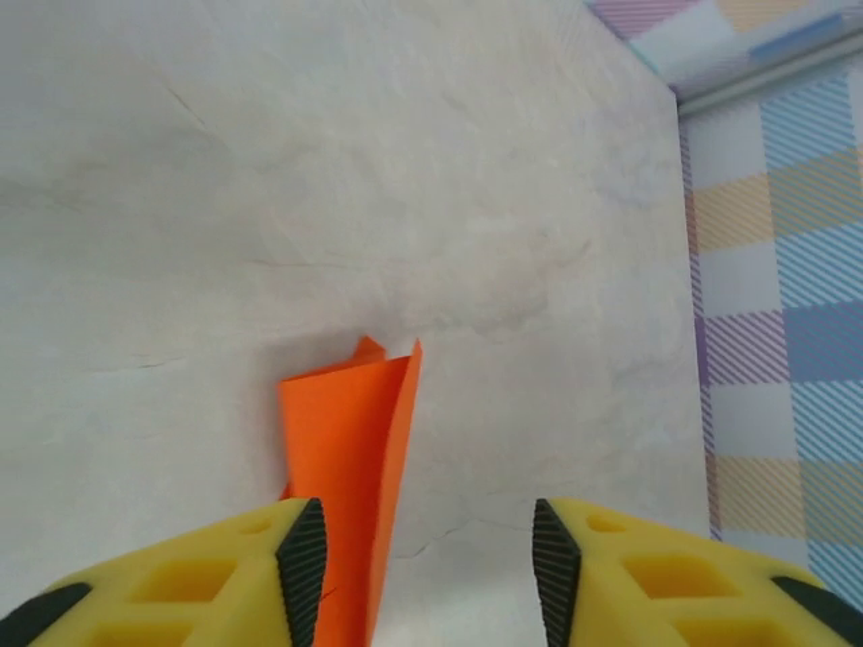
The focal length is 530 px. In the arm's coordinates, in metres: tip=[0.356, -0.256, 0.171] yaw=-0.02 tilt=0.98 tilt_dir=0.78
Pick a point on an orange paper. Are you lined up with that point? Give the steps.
Orange paper: pixel (348, 410)
Spot straight below the gripper: (132, 471)
Error right in the image: about 0.091 m
Error up in the image: about 0.024 m
Image right, in the arm's axes = (cos(yaw), sin(yaw)) = (cos(-0.02), sin(-0.02)) = (1.000, -0.020)
Image up, in the arm's axes = (-sin(yaw), cos(yaw)) = (0.020, 1.000)
Move = error right * image right + error up * image up = 0.091 * (1.000, -0.020) + 0.024 * (0.020, 1.000) = (0.091, 0.022) m
Goal = tip + move = (0.356, -0.256) + (0.091, 0.022) = (0.447, -0.234) m
Length of the move = sqrt(0.091^2 + 0.022^2) = 0.094 m
Lined up (within 0.02 m)? 0.094 >= 0.02, so no
